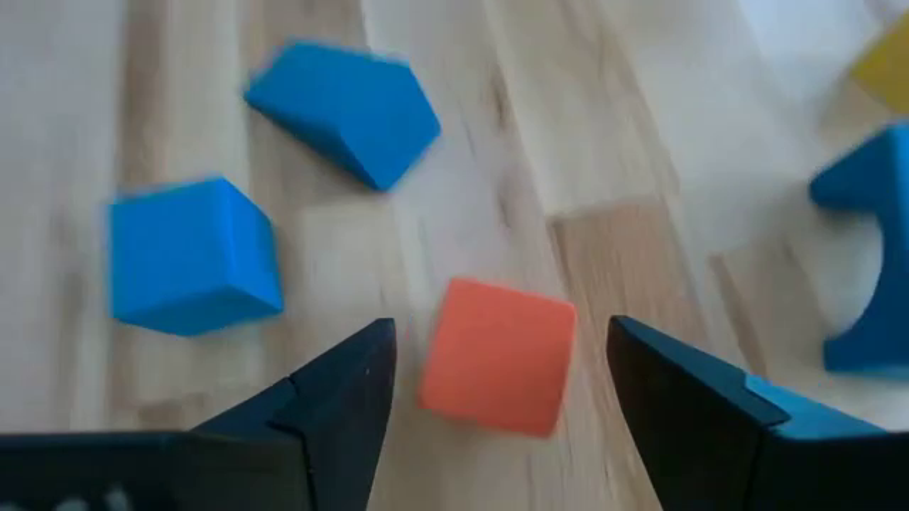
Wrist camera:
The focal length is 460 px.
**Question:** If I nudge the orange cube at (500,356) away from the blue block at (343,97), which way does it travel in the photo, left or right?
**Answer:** Right.

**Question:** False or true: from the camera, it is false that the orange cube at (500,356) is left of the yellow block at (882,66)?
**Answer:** False.

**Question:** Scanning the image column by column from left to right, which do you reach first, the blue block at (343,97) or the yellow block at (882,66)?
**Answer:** The blue block.

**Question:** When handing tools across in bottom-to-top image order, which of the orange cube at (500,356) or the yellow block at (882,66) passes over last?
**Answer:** The yellow block.

